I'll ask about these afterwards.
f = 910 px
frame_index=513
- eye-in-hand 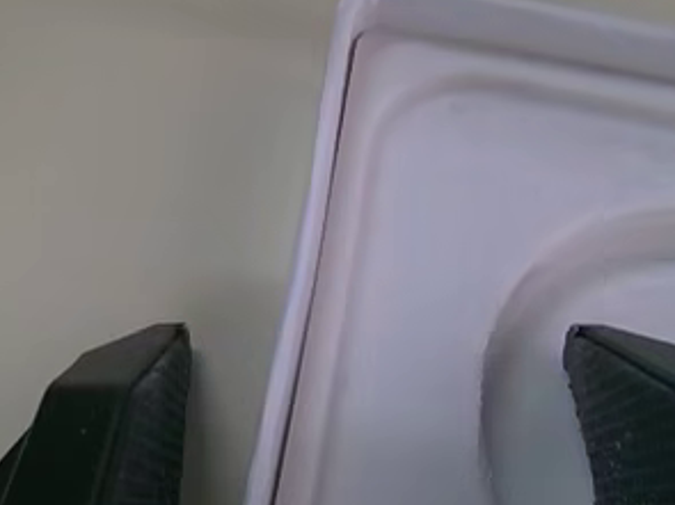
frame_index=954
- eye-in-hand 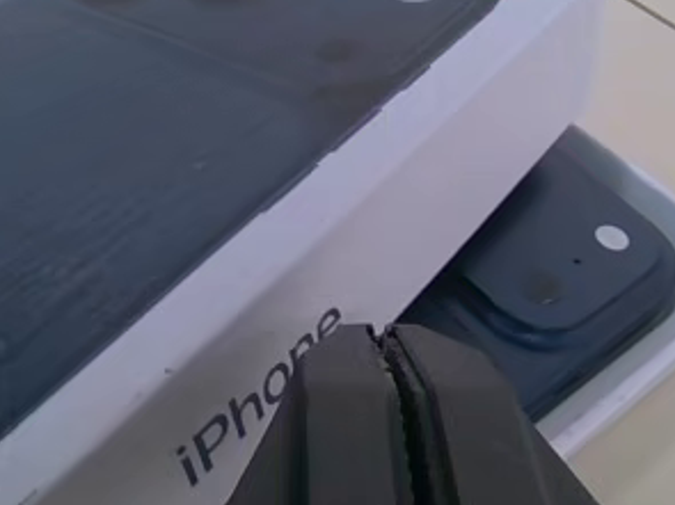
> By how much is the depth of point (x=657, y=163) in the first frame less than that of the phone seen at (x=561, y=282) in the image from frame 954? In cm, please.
3.4cm.
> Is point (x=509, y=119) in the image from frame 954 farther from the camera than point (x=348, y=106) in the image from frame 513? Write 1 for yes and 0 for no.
1
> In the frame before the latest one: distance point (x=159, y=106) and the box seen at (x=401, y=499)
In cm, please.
5.6cm.
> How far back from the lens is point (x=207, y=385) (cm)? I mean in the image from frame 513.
9.9cm.
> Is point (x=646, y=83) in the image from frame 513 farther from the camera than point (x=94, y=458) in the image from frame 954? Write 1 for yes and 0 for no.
1
